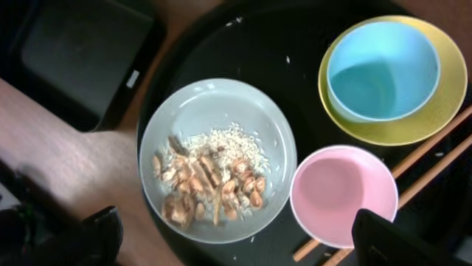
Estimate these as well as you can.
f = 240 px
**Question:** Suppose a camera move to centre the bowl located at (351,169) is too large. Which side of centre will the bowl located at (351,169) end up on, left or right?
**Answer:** Left

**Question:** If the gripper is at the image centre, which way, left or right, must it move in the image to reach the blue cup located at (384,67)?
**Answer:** Right

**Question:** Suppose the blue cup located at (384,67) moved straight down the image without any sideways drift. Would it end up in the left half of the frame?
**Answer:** No

